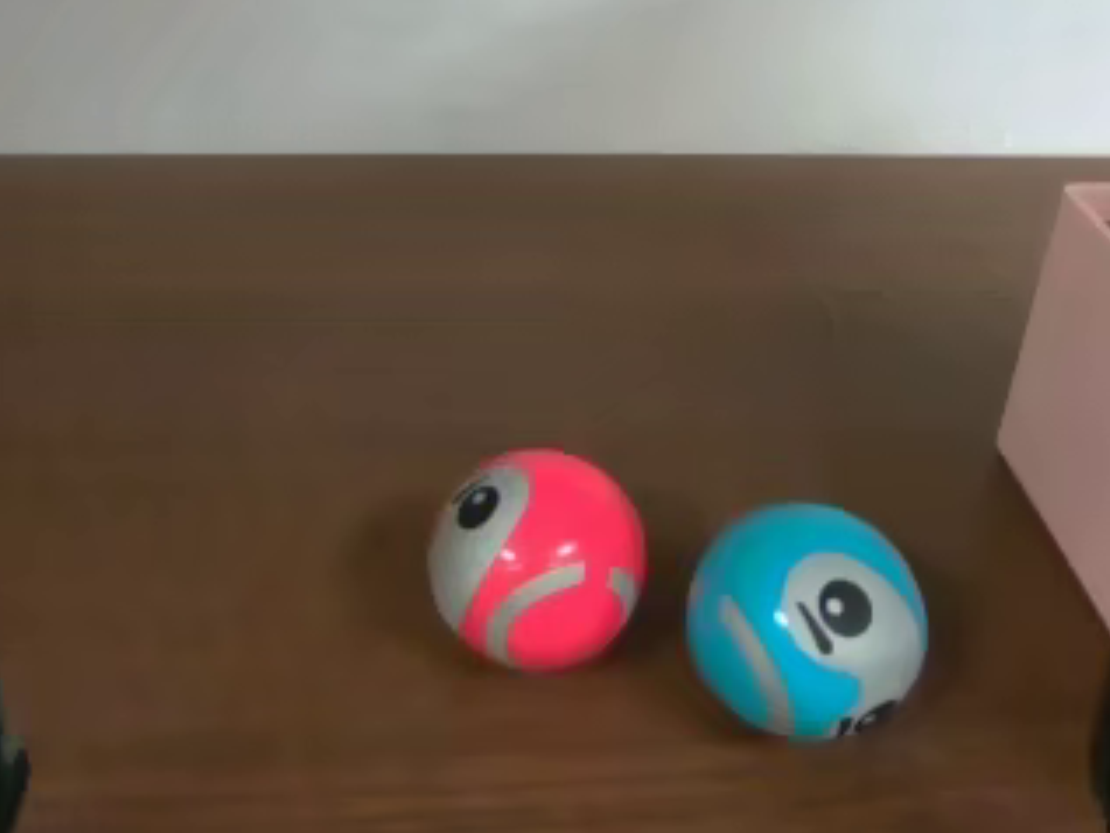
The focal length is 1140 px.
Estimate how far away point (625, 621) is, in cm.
29.8
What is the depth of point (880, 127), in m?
0.629
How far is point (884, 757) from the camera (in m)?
0.290
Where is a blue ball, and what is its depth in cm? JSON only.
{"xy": [810, 617], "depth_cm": 26.7}
